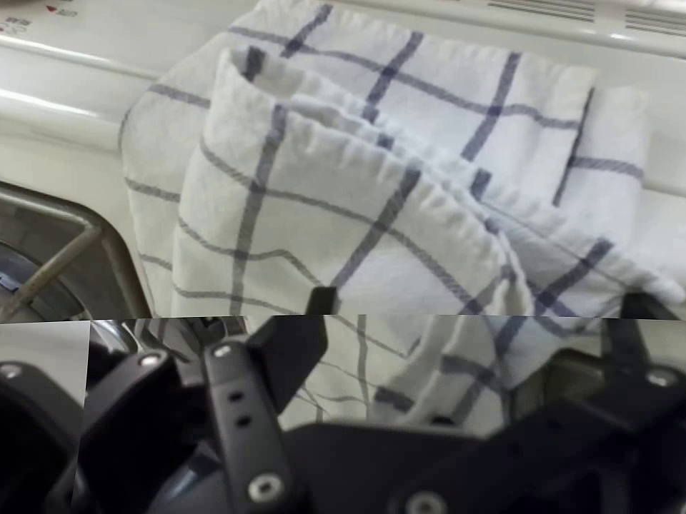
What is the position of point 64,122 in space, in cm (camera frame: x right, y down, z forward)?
(-9.6, -4.7, 19.0)

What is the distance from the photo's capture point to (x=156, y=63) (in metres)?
0.20

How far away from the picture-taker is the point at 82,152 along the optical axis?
19.7cm

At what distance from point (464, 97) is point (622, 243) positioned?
67mm

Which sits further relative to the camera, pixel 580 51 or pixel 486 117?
pixel 580 51

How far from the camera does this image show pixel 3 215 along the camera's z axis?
249 millimetres

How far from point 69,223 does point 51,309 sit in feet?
0.29

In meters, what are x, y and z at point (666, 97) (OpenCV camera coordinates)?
(0.112, -0.055, 0.175)

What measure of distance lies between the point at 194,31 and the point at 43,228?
0.366ft

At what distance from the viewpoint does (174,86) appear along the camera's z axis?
17.3cm

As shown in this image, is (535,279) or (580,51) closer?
(535,279)

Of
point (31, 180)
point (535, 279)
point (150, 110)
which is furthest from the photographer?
point (31, 180)

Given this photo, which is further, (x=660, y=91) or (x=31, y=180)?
(x=31, y=180)

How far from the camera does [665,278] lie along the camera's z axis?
0.14m

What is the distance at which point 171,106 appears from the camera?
17.4cm

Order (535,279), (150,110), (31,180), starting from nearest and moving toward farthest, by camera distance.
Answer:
(535,279) → (150,110) → (31,180)

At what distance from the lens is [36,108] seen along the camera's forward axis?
194mm

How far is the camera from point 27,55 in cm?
20.9

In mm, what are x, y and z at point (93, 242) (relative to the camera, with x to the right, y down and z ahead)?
(-105, -6, 231)

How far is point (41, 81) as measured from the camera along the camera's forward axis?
19.9 cm

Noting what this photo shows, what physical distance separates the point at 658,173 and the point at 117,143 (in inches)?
6.97

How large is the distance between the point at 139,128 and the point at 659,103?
0.574ft
